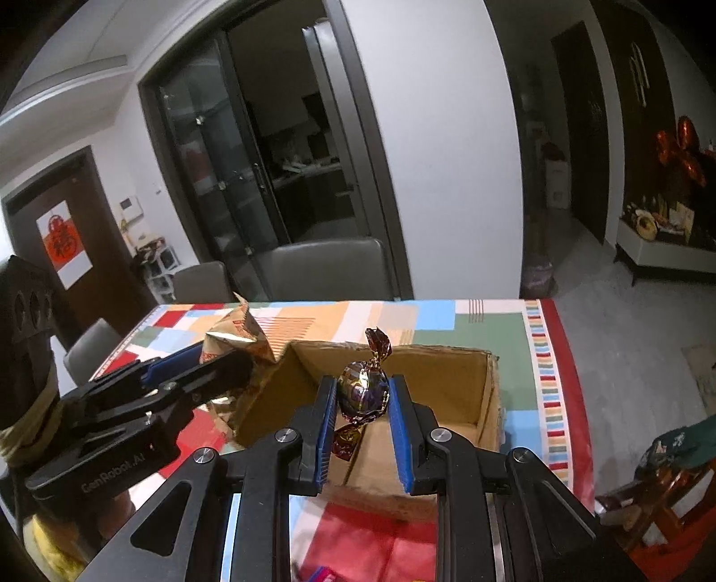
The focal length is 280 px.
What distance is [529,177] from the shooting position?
2515 millimetres

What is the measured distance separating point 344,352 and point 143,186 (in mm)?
2378

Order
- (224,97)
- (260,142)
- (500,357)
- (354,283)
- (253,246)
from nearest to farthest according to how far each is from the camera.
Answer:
(500,357), (354,283), (224,97), (253,246), (260,142)

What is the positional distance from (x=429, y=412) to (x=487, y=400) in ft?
0.616

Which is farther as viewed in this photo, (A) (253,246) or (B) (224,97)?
(A) (253,246)

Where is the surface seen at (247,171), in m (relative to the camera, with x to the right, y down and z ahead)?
(-0.697, -0.833, 1.424)

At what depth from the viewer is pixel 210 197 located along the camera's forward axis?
5.296 feet

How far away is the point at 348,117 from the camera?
1.150 meters

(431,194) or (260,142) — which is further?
(260,142)

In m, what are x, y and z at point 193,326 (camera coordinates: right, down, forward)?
(-0.532, 0.057, 0.758)

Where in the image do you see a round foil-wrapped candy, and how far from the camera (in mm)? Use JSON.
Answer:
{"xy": [364, 389], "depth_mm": 115}

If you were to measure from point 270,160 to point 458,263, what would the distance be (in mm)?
3194

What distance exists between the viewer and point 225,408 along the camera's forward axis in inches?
5.42

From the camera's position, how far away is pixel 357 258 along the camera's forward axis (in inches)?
26.37

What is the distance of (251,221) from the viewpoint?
65.33 inches

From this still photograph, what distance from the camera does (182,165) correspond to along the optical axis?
149.2 centimetres

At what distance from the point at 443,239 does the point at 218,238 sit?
159.1 centimetres

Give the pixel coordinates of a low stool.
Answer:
[662, 483]

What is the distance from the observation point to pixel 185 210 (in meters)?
1.662
